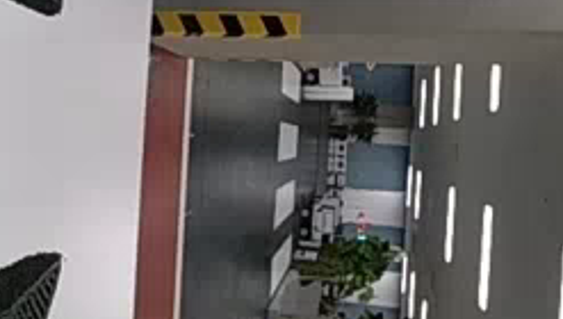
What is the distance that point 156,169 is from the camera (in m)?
2.734

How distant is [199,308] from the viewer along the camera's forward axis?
3729 millimetres

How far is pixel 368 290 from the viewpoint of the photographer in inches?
360.96

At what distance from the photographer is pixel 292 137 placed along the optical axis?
322.70 inches

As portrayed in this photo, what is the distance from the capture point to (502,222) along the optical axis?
590.2 cm

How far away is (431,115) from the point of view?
28.087 feet

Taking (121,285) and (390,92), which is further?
(390,92)

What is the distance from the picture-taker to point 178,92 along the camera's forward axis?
301.5 cm

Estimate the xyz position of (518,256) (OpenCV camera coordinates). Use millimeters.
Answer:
(2423, 987, 5235)

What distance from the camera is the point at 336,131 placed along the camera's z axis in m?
9.254

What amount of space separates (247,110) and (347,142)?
15.426ft

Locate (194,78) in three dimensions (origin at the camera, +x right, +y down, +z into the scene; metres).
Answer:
(-0.588, -0.549, 3.289)

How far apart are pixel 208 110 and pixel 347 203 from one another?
19.893 ft

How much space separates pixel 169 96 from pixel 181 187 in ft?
2.071

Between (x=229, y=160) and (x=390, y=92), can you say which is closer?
(x=229, y=160)

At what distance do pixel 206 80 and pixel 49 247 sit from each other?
3148mm

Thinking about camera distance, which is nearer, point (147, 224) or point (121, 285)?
point (121, 285)

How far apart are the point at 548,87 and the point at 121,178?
15.866 feet

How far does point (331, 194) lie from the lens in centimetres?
943.1

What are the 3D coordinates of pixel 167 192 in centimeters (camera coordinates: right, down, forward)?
(-68.4, 19.5, 293.6)

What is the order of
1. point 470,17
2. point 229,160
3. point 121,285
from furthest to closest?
point 229,160 → point 470,17 → point 121,285

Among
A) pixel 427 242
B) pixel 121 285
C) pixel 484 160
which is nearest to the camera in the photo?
pixel 121 285

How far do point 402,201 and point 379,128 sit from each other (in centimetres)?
139.2
